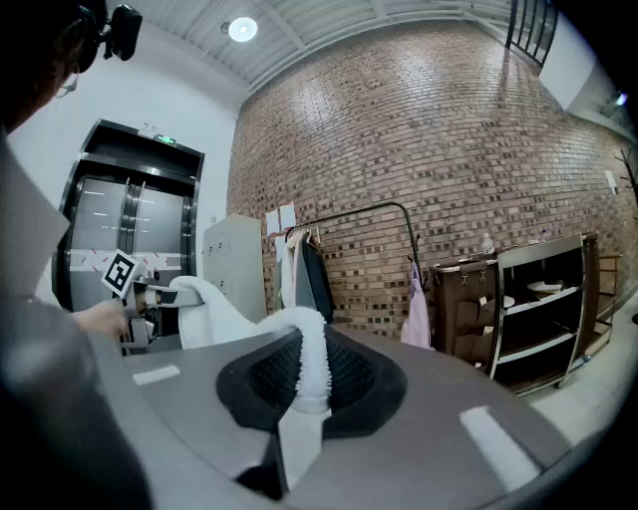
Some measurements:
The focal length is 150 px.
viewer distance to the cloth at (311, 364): 0.3 ft
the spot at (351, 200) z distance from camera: 4.4 ft
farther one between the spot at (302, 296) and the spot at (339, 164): the spot at (339, 164)
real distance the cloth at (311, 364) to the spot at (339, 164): 5.4 ft
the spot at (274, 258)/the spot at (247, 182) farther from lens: the spot at (247, 182)
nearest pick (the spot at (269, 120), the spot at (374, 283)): the spot at (374, 283)
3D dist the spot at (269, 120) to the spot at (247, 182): 4.0 ft
